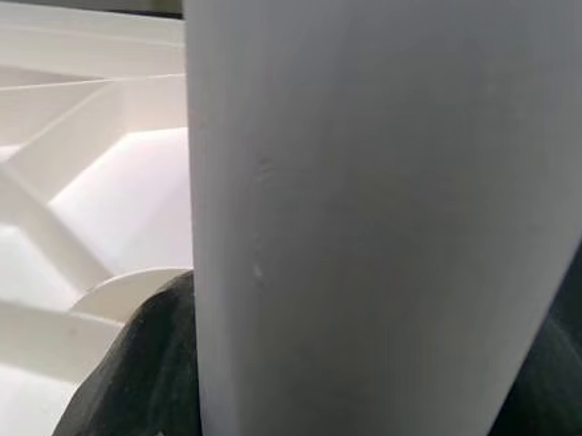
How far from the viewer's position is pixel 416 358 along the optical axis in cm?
5.2

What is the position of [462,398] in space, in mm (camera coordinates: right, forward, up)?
(17, 55, -18)

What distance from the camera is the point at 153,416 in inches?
2.18

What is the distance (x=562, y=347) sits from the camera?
6.2cm

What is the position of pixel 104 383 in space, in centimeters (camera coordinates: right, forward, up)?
(-2.2, 6.1, -1.9)

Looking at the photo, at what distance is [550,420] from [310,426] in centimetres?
2.5

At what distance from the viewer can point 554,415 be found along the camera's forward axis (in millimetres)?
57

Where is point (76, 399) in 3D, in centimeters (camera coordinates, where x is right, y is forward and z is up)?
(-2.6, 6.3, -2.2)

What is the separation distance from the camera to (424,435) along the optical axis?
0.183ft

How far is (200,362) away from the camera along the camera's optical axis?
60 mm

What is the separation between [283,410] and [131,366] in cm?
1.9

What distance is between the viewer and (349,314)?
51mm

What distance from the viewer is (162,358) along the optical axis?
0.200 ft

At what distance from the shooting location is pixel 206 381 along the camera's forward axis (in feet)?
0.197

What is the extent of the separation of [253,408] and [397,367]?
0.053ft

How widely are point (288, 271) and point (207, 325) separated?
1.3 cm
